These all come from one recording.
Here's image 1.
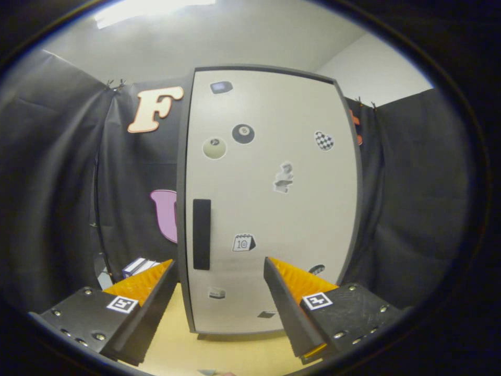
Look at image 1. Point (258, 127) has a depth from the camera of 30 cm.
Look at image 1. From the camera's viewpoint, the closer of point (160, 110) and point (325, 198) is point (325, 198).
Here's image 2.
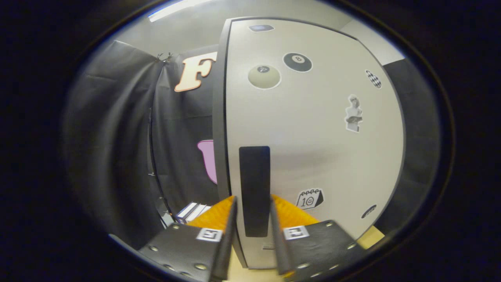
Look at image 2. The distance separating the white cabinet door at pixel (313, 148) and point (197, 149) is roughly 62 cm.
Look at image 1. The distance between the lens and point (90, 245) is 58 cm.
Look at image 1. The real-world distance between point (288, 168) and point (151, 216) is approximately 69 cm.
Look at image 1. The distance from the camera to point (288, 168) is 31 cm.
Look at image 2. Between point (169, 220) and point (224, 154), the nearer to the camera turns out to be point (224, 154).
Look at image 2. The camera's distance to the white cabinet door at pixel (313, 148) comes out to 14 cm.
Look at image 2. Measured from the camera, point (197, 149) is 64 cm away.
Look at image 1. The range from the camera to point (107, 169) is 65 cm.
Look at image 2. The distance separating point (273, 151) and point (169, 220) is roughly 102 cm.
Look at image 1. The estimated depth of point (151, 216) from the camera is 70 cm.
